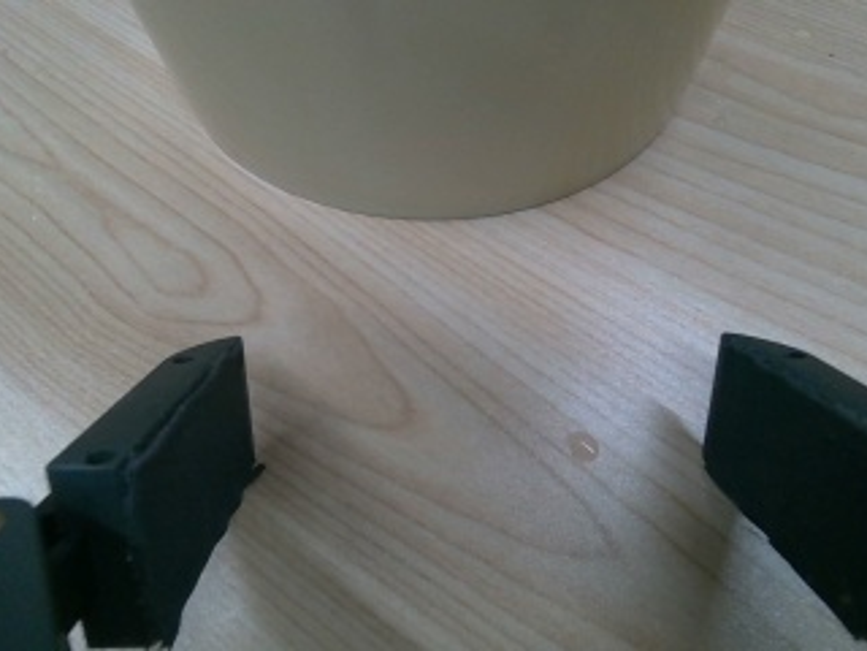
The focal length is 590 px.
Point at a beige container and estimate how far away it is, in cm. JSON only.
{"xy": [402, 107], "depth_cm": 10.0}
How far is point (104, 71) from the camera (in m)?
0.150
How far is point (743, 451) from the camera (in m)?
0.077
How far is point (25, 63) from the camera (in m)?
0.152
